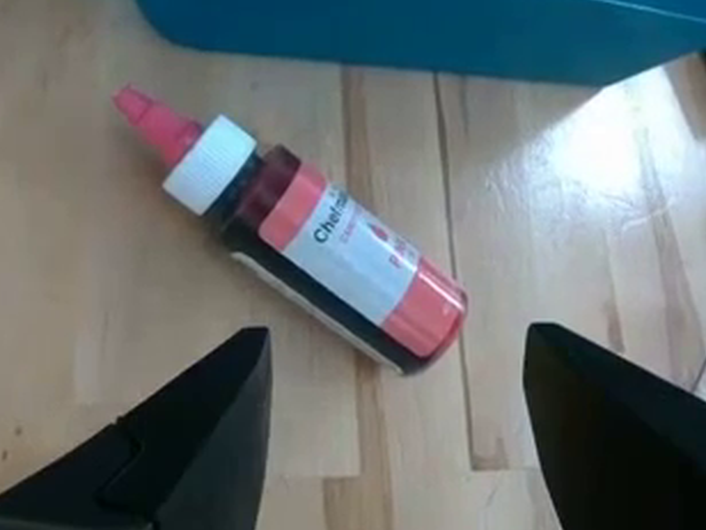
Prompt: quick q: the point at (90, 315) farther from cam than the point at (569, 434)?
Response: Yep.

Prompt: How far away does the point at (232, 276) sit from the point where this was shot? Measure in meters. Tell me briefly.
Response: Roughly 0.227 metres.

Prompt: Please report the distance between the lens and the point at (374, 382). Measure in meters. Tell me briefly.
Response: Roughly 0.242 metres.

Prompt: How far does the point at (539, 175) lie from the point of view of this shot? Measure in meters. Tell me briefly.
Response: Depth: 0.313 metres.

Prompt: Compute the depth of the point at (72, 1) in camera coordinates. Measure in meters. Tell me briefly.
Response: About 0.225 metres.

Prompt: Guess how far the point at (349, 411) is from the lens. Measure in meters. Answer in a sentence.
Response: Its depth is about 0.234 metres.

